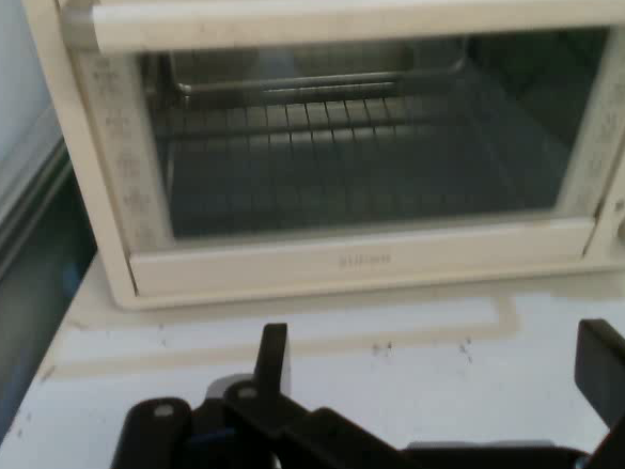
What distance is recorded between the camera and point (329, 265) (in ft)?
1.815

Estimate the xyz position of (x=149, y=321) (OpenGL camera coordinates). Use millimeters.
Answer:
(-141, -75, -559)

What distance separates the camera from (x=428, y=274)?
56.5cm

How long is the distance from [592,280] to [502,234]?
0.102 metres

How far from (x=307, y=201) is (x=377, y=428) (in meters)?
0.215

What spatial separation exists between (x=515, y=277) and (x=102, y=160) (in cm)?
36.9

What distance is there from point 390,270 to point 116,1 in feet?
1.003

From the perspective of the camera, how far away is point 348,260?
55.2cm

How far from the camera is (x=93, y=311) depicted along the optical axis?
1.872 ft

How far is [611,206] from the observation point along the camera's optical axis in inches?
20.96

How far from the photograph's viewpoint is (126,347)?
53.8 centimetres

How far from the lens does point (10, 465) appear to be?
17.75 inches

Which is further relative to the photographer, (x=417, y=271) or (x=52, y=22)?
(x=417, y=271)

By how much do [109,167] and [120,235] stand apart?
0.209ft

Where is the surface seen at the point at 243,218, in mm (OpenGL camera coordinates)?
(-62, 14, -571)

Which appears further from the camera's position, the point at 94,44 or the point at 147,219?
the point at 147,219

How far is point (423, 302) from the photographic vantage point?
1.867 ft

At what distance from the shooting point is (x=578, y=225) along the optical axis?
0.550 metres

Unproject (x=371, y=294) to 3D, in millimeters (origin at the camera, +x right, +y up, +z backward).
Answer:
(53, -54, -578)

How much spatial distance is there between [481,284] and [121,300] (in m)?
0.316
